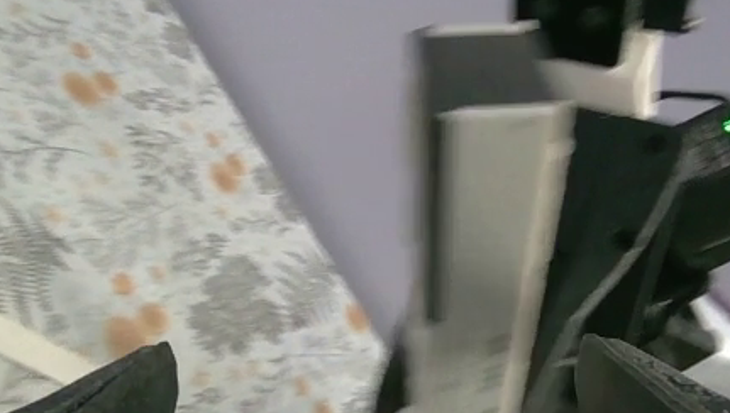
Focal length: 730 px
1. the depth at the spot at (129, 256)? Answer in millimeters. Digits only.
652
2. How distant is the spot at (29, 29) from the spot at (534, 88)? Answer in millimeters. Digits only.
681
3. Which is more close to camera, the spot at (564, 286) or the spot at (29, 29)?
spot at (564, 286)
